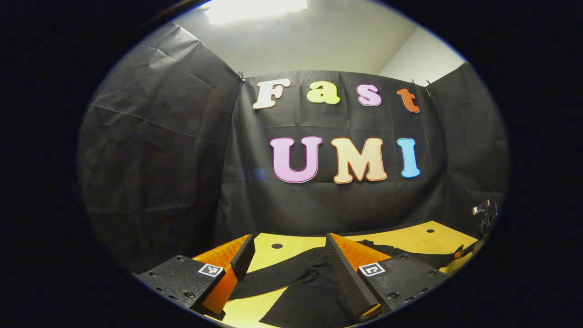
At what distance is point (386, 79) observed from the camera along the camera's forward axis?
79.9cm

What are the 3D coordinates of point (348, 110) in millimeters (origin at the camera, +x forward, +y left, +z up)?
(831, -373, 415)

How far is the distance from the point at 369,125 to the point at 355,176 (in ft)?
1.248

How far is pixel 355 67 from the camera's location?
56.81 inches

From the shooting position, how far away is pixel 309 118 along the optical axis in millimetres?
868

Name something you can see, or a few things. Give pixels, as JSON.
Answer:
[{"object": "black garment", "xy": [300, 284]}]

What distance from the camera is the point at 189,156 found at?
1.940 ft

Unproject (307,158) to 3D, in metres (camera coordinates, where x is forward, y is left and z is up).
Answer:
(0.812, -0.090, 0.048)

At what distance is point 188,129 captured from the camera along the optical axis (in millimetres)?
580

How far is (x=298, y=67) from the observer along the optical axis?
1574 mm

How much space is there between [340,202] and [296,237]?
31.6cm

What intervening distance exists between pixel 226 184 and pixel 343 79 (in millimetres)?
1224

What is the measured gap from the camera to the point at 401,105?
2.448ft

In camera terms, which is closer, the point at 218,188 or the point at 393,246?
the point at 393,246

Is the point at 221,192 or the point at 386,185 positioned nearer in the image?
the point at 386,185

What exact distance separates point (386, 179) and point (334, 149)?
0.373 metres

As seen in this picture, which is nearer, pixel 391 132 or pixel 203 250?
pixel 203 250

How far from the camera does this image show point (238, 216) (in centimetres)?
84.7
